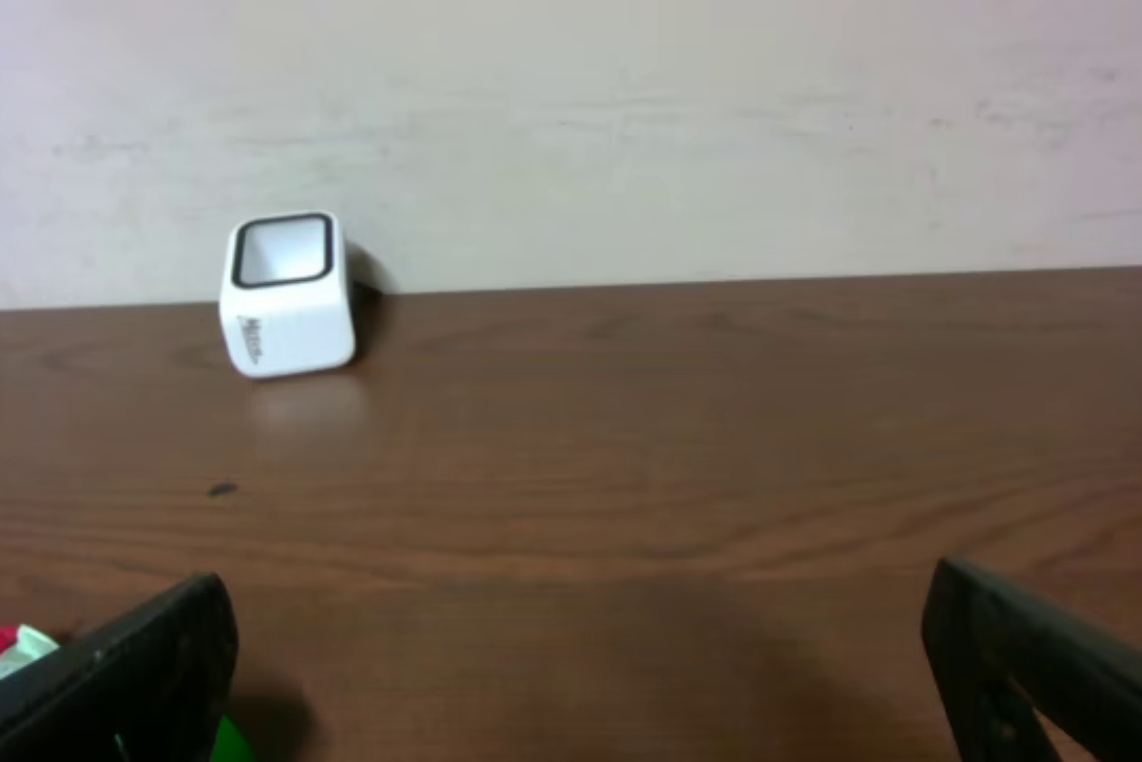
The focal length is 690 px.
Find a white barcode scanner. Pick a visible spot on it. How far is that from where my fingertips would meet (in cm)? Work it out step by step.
Where the fingertips would meet: pixel (565, 630), depth ~ 9.5 cm
White barcode scanner: pixel (288, 284), depth ~ 47.9 cm
Forward = object depth - fingertip depth = 47.9 - 9.5 = 38.4 cm
Right of the fingertips ~ -19.5 cm
Down from the fingertips ~ -10.0 cm
Straight-line distance = sqrt(forward**2 + right**2 + down**2) = sqrt(38.4**2 + (-19.5)**2 + (-10.0)**2) = 44.2 cm
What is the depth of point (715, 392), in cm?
44.5
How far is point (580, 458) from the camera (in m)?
0.393
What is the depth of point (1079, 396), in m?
0.416
